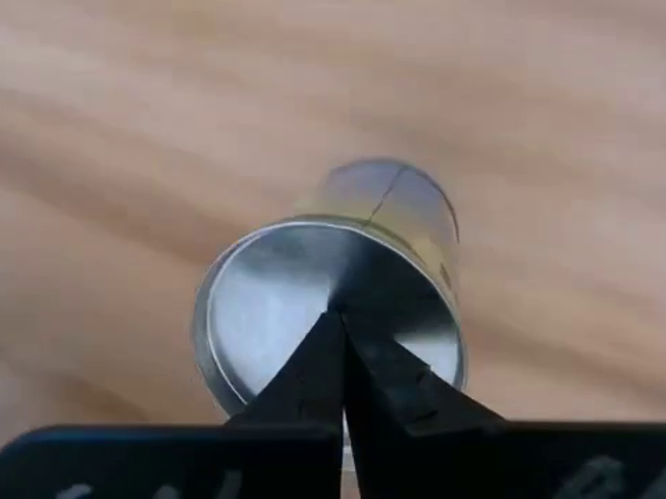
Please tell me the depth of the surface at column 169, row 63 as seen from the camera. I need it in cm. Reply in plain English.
About 19 centimeters from the camera.
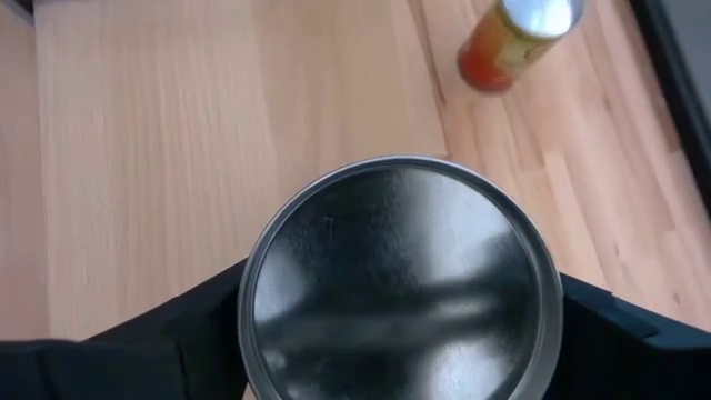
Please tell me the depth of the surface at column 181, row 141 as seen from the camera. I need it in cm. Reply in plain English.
About 19 centimeters from the camera.
